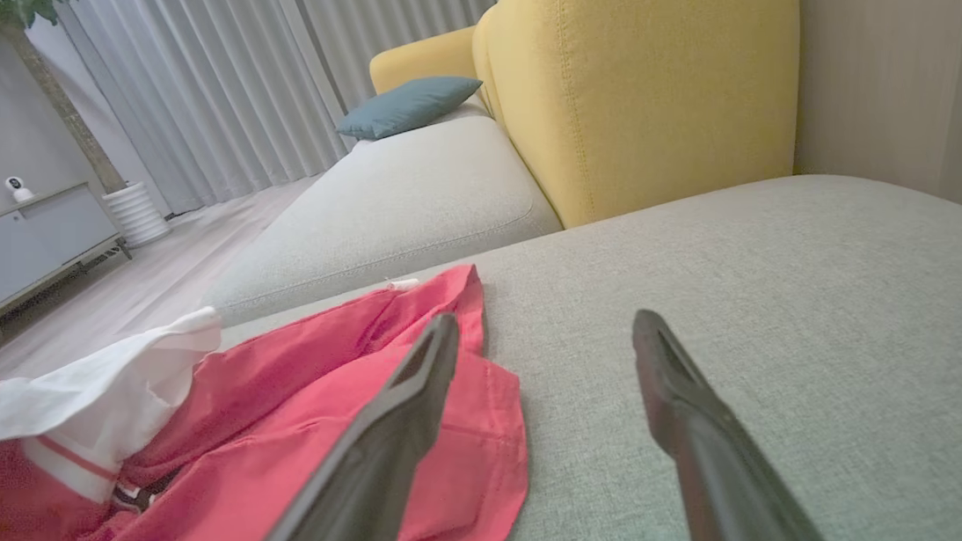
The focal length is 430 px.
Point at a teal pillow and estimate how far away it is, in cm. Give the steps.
Location: (423, 99)
Edges: (344, 135), (473, 79)
Size in the image = sqrt((473 - 344)^2 + (135 - 79)^2) = 141 px
Physical size ≈ 54.9 cm
Distance from the camera = focal length * physical size / size in the image = 430 * 54.9 / 141 = 167.4 cm
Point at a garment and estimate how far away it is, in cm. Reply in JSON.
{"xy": [282, 390], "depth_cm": 24.3}
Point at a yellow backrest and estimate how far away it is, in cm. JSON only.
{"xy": [634, 38], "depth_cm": 46.0}
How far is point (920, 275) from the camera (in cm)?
25.0
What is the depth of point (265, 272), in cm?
61.9
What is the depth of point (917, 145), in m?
0.419
